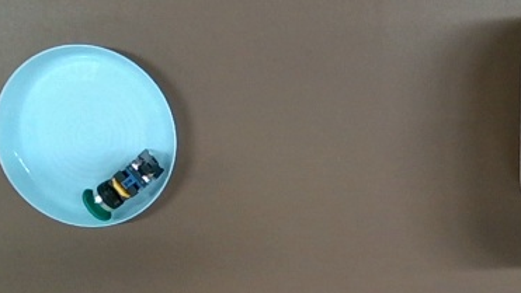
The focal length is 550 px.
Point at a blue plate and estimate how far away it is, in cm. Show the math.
Position in the image: (79, 111)
Endpoints: (84, 45), (84, 226)
Span in the image = 226 - 45 = 181 px
Physical span: about 18.4 cm
Distance from the camera = focal length * physical span / span in the image = 550 * 18.4 / 181 = 55.9 cm
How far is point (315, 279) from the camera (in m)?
0.586
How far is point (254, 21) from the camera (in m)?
0.531
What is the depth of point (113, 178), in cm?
53.1
